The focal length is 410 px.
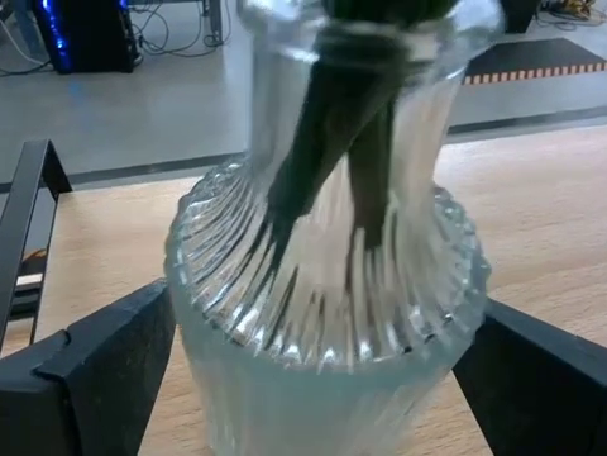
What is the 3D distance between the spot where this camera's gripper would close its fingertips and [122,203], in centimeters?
12.8

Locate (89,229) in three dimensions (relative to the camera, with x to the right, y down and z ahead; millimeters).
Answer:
(-97, 1, 179)

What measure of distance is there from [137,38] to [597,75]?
2.909 meters

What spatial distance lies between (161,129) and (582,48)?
2.870 m

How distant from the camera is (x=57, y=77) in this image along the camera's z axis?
231.0 centimetres

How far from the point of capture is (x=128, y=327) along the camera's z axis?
3.03 inches

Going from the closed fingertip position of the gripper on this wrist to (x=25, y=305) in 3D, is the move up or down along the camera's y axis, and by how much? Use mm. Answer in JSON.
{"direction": "down", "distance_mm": 41}

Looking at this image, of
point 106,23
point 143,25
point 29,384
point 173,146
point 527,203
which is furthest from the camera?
point 143,25

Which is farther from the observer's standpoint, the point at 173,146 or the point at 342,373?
the point at 173,146

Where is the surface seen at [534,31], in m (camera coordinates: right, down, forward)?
(1.680, -1.437, 3.098)

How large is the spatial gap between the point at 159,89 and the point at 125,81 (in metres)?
0.236

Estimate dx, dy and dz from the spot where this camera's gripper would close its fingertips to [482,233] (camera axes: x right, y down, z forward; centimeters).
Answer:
(8.3, -1.7, 9.2)

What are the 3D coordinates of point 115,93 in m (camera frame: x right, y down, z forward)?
(-1.055, -0.757, 2.229)

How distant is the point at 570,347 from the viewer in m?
0.072

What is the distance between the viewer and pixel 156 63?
249.5 centimetres

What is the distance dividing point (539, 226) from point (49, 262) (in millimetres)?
227

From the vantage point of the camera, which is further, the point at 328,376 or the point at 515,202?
the point at 515,202

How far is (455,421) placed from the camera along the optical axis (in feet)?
0.452

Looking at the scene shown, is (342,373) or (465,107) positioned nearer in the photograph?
(342,373)

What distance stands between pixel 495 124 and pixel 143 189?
232.5 centimetres

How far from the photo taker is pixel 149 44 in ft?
8.434

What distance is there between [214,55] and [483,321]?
9.348 ft

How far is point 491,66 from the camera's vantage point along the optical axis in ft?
8.723

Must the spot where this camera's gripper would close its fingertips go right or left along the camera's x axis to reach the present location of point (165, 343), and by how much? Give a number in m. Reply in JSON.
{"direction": "left", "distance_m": 0.036}

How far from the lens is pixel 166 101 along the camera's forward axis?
86.51 inches

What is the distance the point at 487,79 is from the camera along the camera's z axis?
2.542m

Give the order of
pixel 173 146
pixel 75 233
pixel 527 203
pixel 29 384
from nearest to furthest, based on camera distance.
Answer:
pixel 29 384, pixel 75 233, pixel 527 203, pixel 173 146
